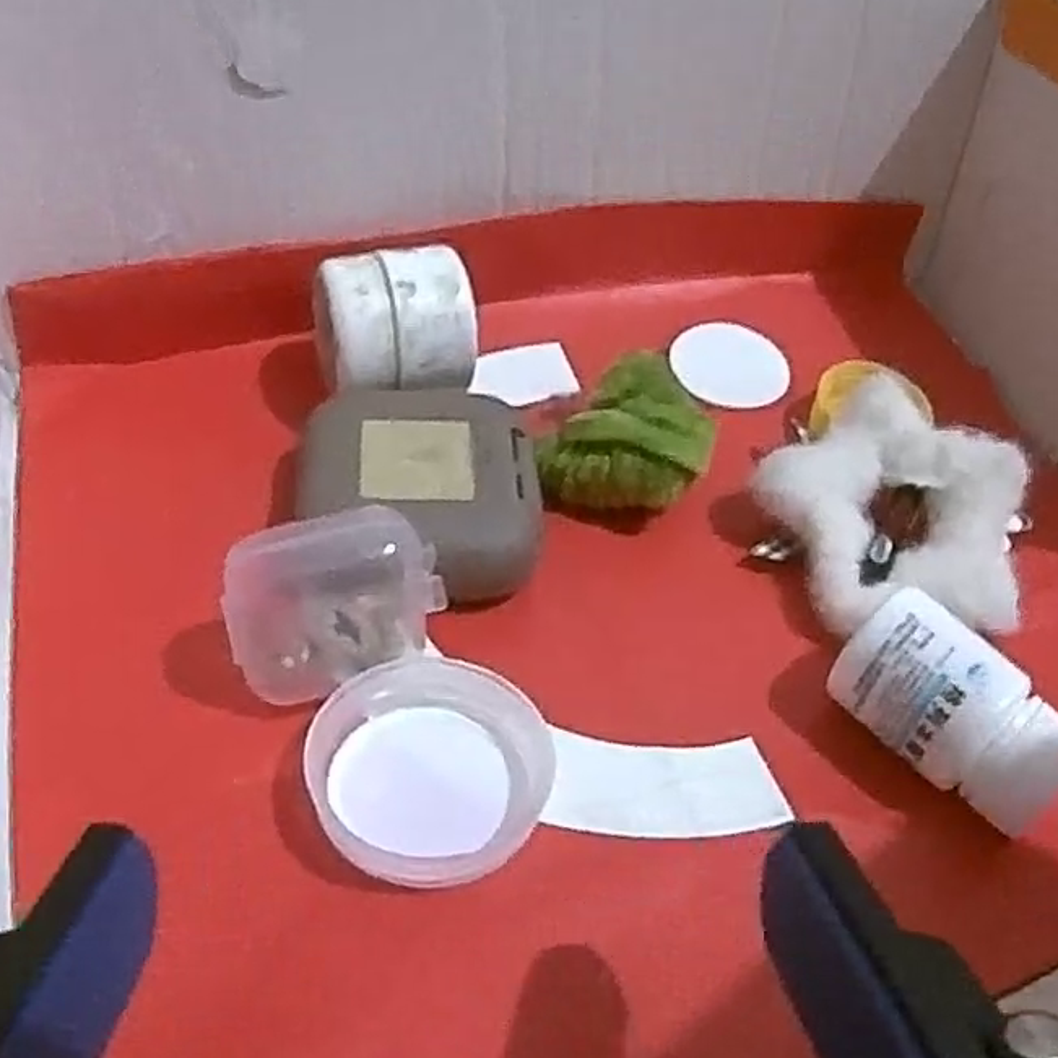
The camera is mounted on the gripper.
Q: Turn the picture upside down. Is the tape roll now to the left or right of the white paper slip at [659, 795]?
A: right
Q: Counting sideways only, which of the tape roll or the green pom-pom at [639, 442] sits farther from the left side of the frame?
A: the green pom-pom
